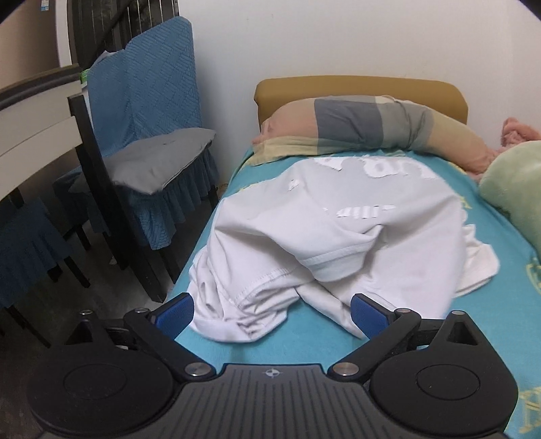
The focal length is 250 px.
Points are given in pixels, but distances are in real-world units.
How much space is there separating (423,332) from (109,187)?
69.0cm

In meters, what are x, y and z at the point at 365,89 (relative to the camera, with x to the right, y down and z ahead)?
(0.323, -0.513, 0.739)

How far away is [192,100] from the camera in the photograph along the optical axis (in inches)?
30.66

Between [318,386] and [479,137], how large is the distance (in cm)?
79.3

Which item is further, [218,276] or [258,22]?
[258,22]

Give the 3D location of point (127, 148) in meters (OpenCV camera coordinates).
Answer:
(-0.550, -0.327, 0.794)

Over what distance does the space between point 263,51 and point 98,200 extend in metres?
0.82

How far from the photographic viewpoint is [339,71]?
81.8cm

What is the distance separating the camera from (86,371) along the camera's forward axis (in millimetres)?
47

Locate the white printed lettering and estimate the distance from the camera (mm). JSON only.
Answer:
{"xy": [372, 167], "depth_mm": 281}

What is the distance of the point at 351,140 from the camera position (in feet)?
1.78

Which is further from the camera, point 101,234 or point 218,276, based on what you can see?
point 101,234

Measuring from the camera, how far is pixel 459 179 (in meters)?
0.43

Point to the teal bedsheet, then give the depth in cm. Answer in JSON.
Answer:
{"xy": [281, 348], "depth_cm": 20.7}

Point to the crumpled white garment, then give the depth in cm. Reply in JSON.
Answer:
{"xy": [325, 236], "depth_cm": 19.8}

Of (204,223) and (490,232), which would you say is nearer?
(490,232)

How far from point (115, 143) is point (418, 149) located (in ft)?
4.22

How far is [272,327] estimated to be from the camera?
215mm

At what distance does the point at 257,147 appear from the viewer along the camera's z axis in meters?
0.57

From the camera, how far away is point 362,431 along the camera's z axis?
37mm
